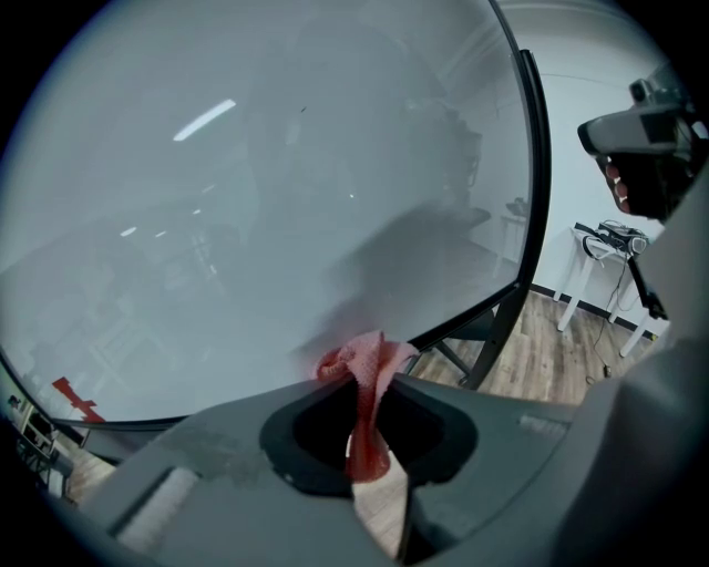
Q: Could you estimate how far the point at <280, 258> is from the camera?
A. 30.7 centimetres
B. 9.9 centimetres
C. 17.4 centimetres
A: B. 9.9 centimetres
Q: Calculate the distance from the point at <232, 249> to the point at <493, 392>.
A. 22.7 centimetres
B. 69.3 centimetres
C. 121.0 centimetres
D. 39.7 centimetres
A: C. 121.0 centimetres
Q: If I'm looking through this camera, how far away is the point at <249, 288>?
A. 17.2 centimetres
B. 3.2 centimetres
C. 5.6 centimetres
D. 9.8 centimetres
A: D. 9.8 centimetres
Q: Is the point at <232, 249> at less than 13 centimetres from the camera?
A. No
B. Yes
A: B. Yes
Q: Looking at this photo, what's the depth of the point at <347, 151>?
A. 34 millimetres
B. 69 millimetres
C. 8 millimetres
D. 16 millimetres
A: B. 69 millimetres
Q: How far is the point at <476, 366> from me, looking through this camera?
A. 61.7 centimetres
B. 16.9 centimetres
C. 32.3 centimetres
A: C. 32.3 centimetres
